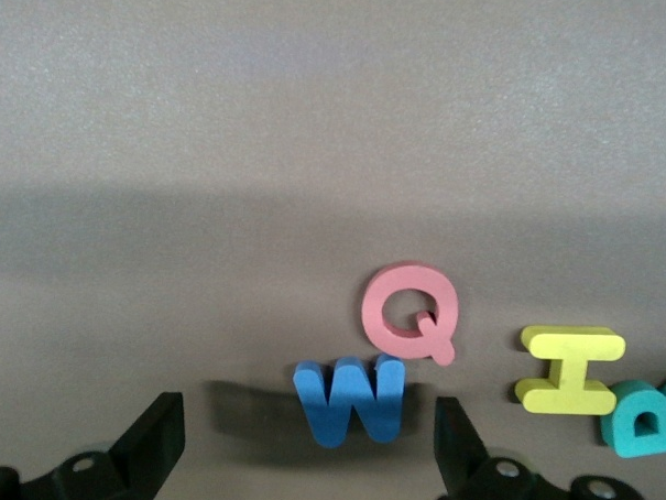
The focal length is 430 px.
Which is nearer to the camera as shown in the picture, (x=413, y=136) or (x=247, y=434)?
(x=413, y=136)

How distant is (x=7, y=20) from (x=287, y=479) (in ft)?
0.604

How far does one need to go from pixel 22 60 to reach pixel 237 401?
0.135 metres

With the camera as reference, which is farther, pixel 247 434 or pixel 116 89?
pixel 247 434

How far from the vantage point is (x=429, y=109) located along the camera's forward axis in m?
0.136

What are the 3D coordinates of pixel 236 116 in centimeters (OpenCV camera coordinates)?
(-3.1, -4.3, 13.8)

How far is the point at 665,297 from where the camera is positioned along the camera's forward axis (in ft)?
0.472

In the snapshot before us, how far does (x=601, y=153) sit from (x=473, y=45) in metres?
0.054

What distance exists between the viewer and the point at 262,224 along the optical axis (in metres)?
0.145

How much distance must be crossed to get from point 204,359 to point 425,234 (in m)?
0.091

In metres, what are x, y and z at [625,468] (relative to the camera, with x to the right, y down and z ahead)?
(0.110, 0.082, 0.157)

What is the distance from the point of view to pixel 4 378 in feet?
0.523

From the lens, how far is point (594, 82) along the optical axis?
132 mm

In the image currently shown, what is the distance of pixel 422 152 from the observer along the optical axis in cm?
13.8

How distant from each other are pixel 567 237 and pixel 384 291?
0.064m

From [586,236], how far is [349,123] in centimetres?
8.7

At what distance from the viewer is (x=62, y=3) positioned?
0.134 meters

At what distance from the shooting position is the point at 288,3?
0.131m

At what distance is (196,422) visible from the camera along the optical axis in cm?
16.0

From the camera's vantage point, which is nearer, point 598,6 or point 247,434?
point 598,6

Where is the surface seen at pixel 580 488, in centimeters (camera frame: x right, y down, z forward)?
(5.6, 5.4, 9.5)
